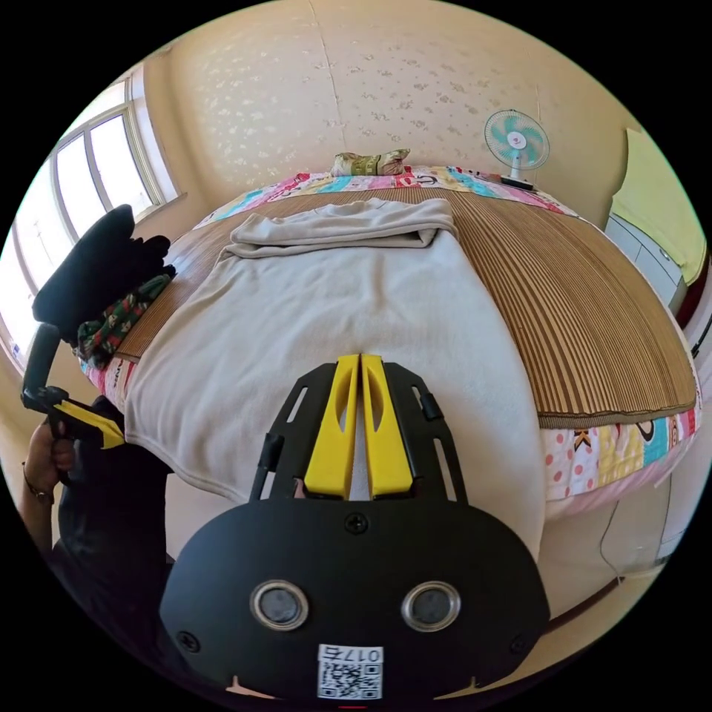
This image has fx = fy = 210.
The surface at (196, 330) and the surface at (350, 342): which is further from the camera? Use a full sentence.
Between the surface at (196, 330) and the surface at (350, 342), the object deeper in the scene is the surface at (196, 330).
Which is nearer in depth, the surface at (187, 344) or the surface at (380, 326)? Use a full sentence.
Between the surface at (187, 344) and the surface at (380, 326), the one more in the foreground is the surface at (380, 326).
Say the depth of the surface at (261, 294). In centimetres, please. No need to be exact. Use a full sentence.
Relative to the camera, the surface at (261, 294) sits at a depth of 27 centimetres.
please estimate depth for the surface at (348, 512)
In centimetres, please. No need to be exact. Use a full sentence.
From the lens, the surface at (348, 512) is about 5 centimetres away.
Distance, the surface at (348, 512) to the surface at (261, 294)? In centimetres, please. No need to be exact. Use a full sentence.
The real-world distance between the surface at (348, 512) and the surface at (261, 294) is approximately 30 centimetres.
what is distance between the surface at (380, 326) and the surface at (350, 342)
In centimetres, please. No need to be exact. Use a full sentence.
distance from the surface at (380, 326) to the surface at (350, 342) is roughly 3 centimetres
